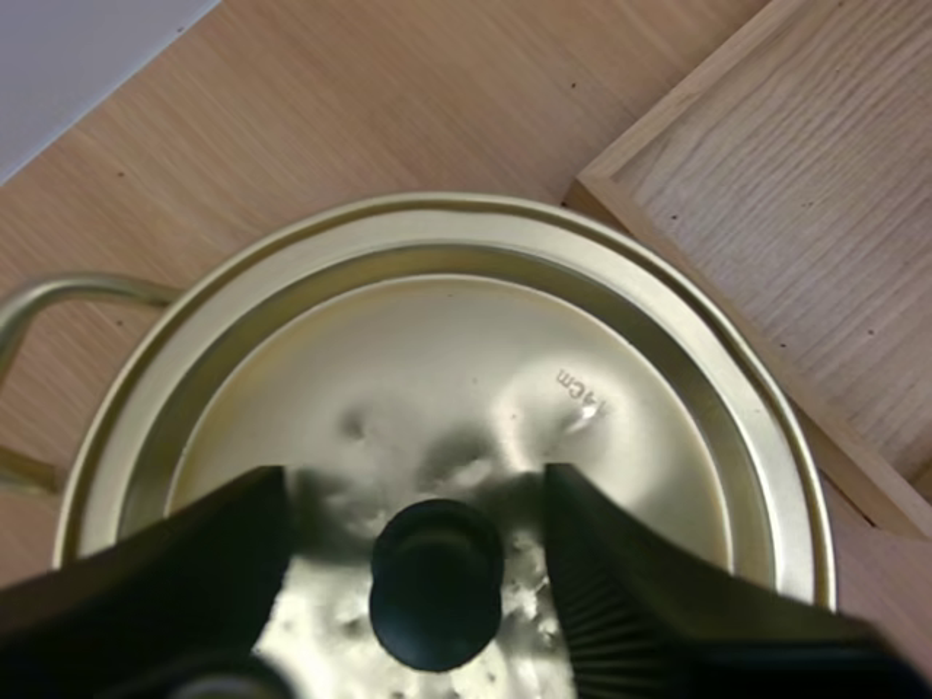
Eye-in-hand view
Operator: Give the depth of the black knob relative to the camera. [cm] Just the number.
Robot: 10
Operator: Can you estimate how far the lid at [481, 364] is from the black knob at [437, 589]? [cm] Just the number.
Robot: 5
